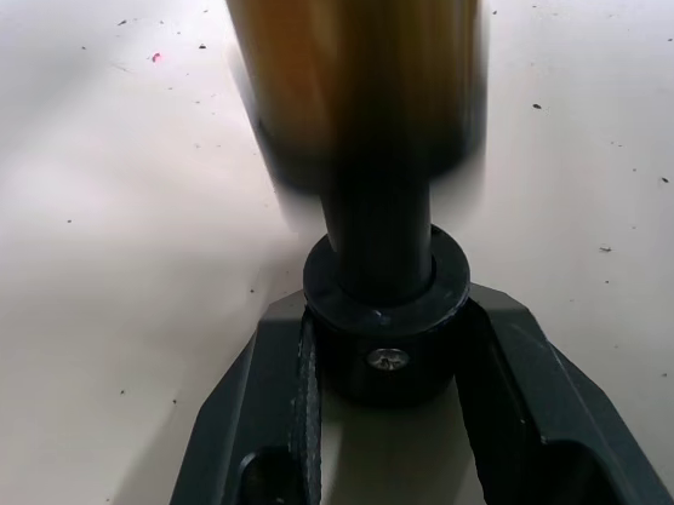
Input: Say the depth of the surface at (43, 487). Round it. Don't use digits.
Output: Eight centimetres
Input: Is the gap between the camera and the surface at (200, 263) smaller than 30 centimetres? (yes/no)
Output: Yes
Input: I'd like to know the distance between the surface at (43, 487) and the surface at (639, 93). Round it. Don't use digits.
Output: Nineteen centimetres
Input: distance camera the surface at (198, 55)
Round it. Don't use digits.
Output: Seventeen centimetres
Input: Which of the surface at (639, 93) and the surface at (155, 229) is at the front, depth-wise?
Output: The surface at (155, 229)
